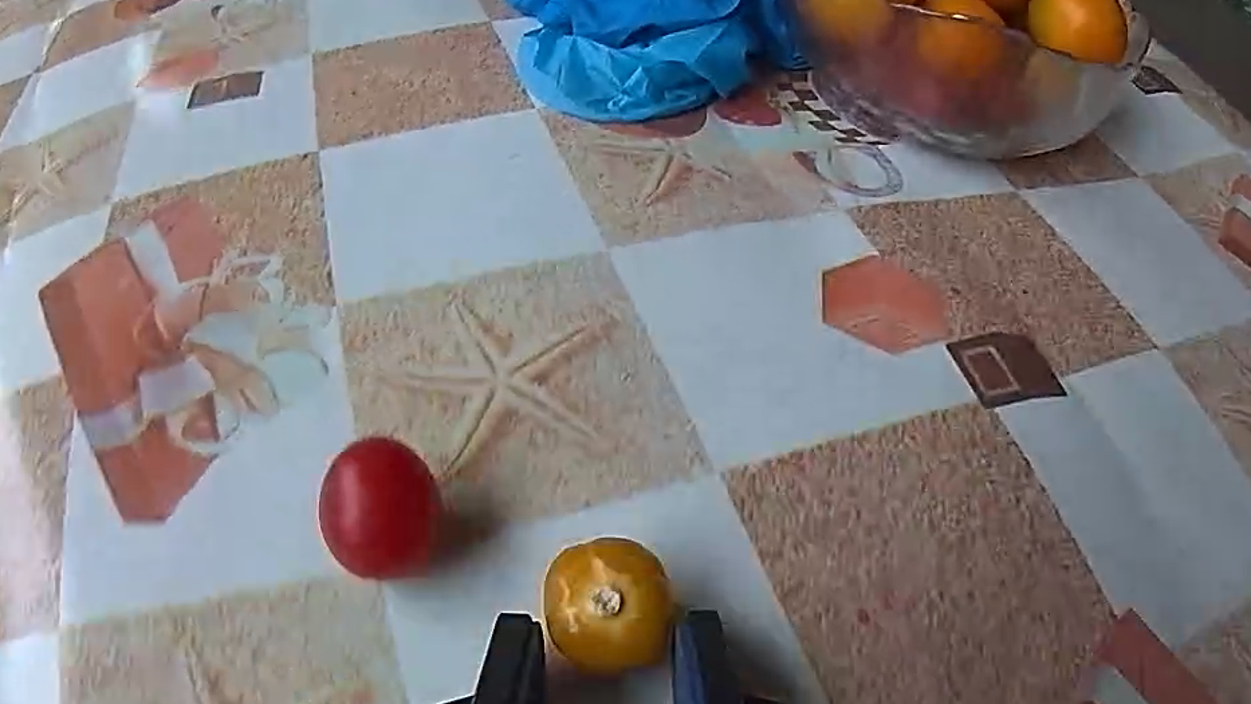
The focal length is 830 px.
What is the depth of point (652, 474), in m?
0.15
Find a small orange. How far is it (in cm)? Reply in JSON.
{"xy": [1080, 19], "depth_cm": 19.9}
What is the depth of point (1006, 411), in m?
0.16
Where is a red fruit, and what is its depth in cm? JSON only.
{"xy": [380, 503], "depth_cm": 12.4}
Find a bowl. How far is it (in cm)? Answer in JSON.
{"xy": [960, 86], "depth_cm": 18.9}
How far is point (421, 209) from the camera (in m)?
0.20
